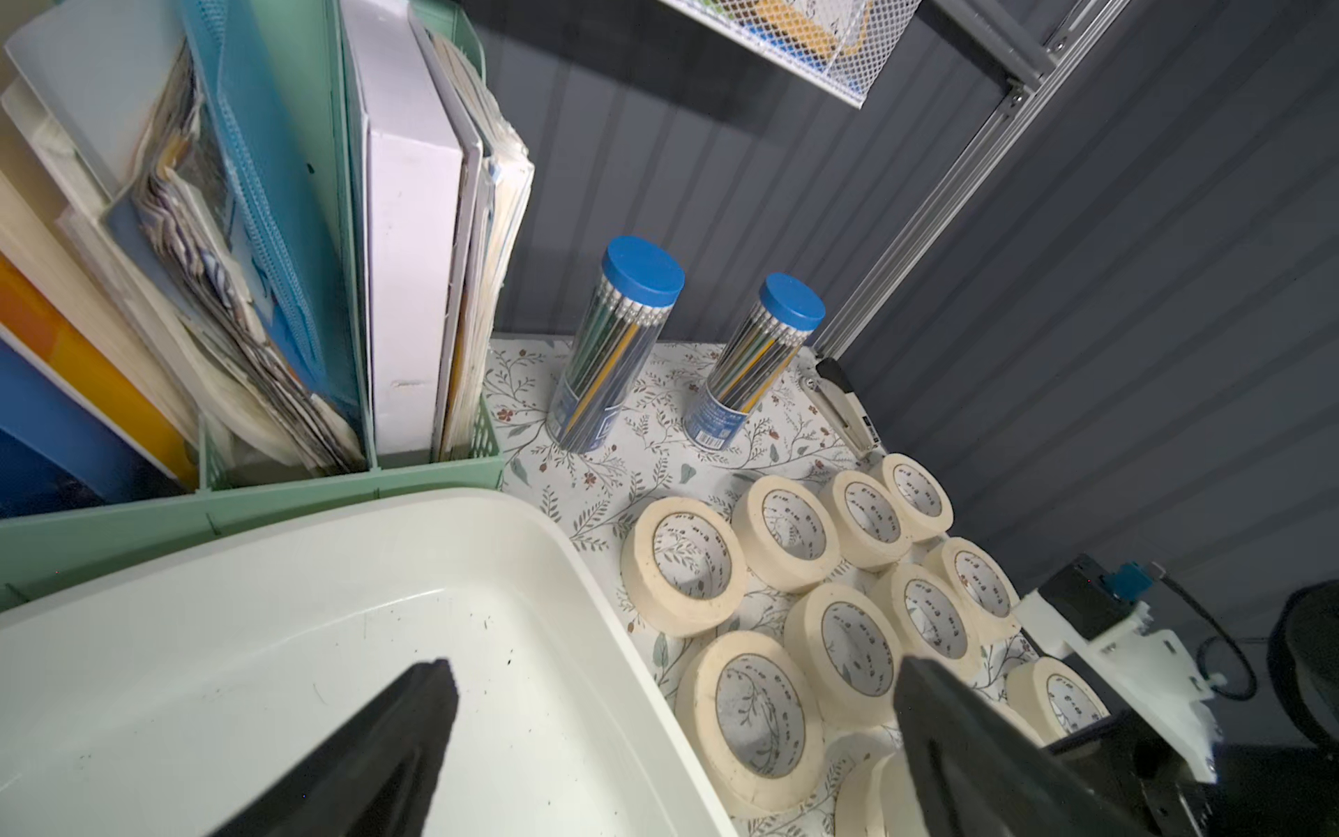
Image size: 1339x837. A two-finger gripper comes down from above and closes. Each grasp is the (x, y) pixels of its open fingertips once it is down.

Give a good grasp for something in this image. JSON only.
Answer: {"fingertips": [[629, 515], [665, 553]]}

